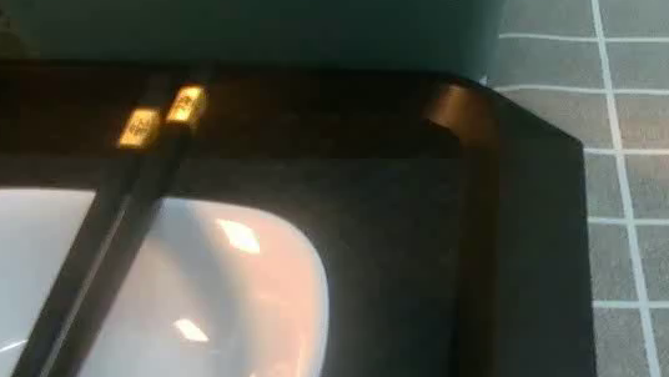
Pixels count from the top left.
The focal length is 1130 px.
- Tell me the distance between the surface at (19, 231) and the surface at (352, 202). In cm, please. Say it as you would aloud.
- Ten centimetres.
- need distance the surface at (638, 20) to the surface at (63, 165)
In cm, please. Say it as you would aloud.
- Twenty-four centimetres.
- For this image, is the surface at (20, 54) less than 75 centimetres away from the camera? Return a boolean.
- True
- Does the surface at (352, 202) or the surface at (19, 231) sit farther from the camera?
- The surface at (352, 202).
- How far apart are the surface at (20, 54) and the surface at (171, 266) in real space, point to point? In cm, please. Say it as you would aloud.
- Eighteen centimetres.
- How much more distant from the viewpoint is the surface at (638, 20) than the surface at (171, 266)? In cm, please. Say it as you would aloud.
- Fifteen centimetres.
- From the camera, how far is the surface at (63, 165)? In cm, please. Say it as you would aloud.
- Forty centimetres.
